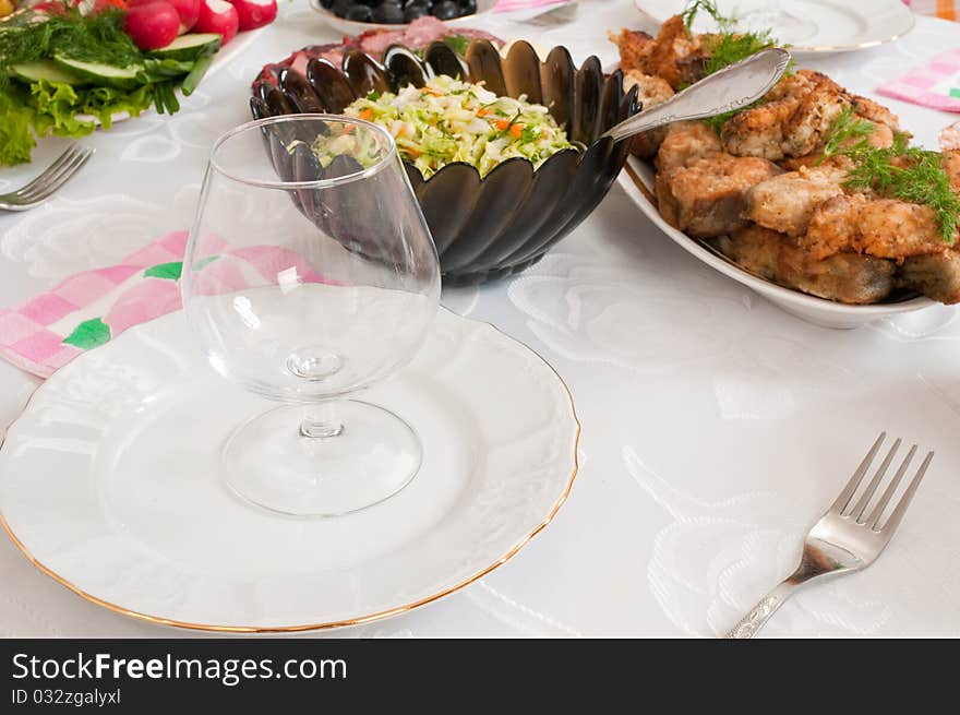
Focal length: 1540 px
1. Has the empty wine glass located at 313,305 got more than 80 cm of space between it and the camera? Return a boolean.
False
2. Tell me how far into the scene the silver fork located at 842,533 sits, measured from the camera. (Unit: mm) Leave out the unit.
530
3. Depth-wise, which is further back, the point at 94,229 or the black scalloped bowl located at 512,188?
point at 94,229
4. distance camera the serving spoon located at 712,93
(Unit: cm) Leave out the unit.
62.9
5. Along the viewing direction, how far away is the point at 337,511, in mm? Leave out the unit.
519
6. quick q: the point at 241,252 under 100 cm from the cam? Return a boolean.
True
